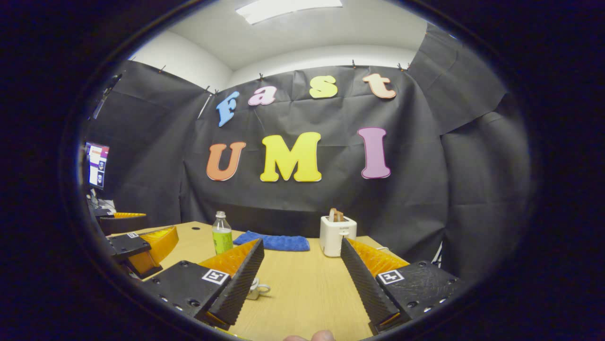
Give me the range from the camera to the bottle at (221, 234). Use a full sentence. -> In camera coordinates, the bottle at (221, 234) has a depth of 35.3 cm.
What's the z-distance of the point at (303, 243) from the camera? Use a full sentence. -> In camera coordinates, the point at (303, 243) has a depth of 65.0 cm.
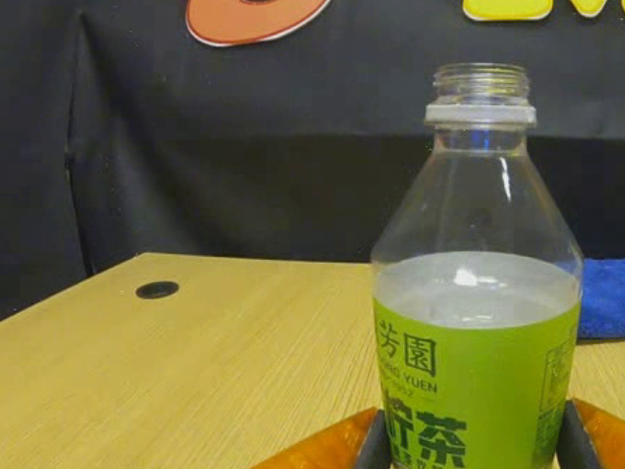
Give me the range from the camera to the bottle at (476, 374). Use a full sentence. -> In camera coordinates, the bottle at (476, 374) has a depth of 9.4 cm.
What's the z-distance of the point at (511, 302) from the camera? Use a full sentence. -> In camera coordinates, the point at (511, 302) has a depth of 9.2 cm.
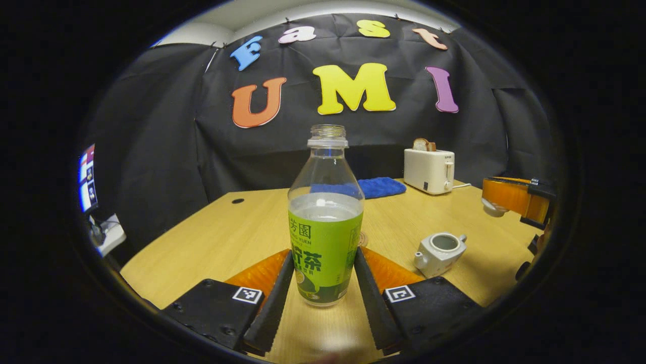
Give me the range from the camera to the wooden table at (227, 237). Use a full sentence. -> In camera coordinates, the wooden table at (227, 237) has a depth of 29.7 cm.
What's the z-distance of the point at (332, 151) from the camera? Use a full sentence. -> In camera coordinates, the point at (332, 151) has a depth of 11.0 cm.
